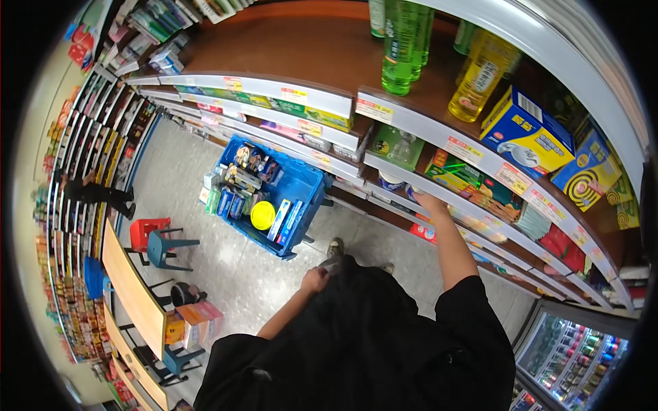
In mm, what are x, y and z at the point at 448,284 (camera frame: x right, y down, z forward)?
(255, 171, 411)

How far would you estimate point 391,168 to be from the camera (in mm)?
530

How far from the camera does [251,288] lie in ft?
5.845

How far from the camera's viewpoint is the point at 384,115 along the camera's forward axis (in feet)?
1.014

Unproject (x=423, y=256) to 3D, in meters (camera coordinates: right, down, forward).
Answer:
(0.673, 0.370, 1.517)

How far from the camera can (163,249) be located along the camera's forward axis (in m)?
1.481

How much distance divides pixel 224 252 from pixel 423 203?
187.2 centimetres

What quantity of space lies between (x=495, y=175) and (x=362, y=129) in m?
0.314

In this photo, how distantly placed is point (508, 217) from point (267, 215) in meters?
0.983

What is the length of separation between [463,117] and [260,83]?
1.319 feet

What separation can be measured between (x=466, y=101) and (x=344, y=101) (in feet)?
0.659

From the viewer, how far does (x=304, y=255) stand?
5.345 feet

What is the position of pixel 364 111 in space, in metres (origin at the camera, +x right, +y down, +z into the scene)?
(0.046, -0.163, 0.321)

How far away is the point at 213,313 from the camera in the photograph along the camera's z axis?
5.547 ft

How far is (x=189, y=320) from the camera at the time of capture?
132.9 centimetres

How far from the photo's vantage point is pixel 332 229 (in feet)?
5.360

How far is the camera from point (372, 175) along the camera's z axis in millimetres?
809

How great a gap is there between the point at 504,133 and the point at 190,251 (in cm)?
260.3
